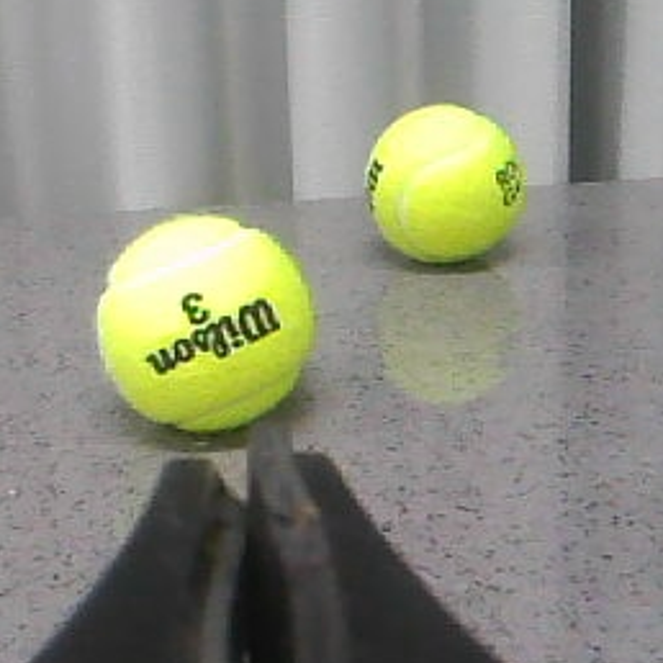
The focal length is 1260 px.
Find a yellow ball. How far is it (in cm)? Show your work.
Location: (206, 301)
Endpoints: (98, 323), (314, 323)
Span in the image = 314 - 98 = 216 px
Physical span ≈ 6.7 cm
Depth = focal length * physical span / span in the image = 1260 * 6.7 / 216 = 39.1 cm
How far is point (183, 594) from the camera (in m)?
0.091
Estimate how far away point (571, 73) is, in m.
0.684
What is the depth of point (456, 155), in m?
0.524
